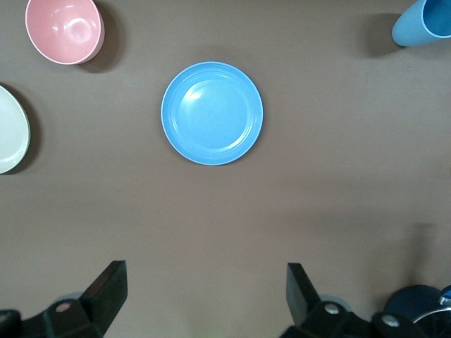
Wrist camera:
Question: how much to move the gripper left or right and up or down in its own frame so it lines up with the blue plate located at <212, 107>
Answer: Left: 15mm, then up: 140mm.

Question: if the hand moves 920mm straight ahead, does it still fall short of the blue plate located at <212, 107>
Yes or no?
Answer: No.

